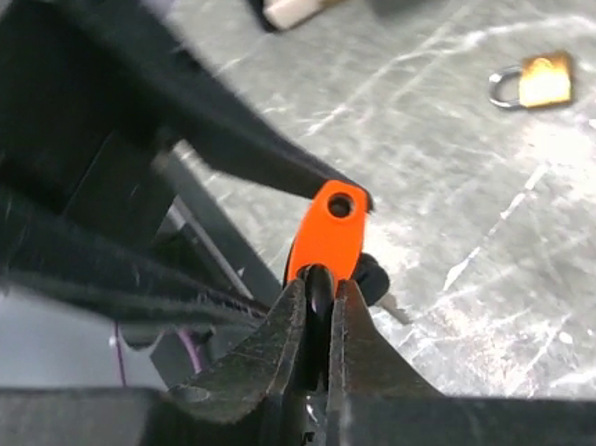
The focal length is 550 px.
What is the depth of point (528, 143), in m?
0.386
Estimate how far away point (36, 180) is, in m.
0.160
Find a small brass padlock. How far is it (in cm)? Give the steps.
Pixel: (545, 75)
Endpoints: (489, 89), (571, 76)
Apparent size = √((571 − 489)² + (89 − 76)²) = 83 px
Real size ≈ 6.1 cm
Distance from the camera = focal length × real size / apparent size = 550 × 6.1 / 83 = 40.4 cm
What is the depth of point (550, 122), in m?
0.379
